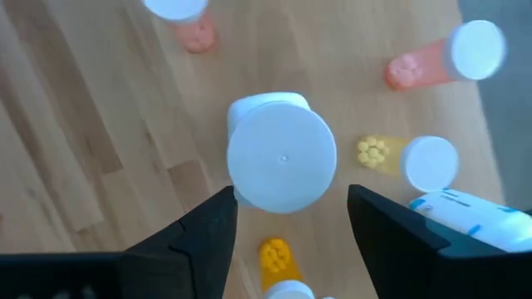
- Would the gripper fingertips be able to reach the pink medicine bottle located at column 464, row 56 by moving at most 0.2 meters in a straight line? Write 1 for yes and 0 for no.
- 1
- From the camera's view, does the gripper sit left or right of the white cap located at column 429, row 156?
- Left.
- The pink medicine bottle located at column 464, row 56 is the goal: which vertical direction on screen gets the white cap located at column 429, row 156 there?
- Up.
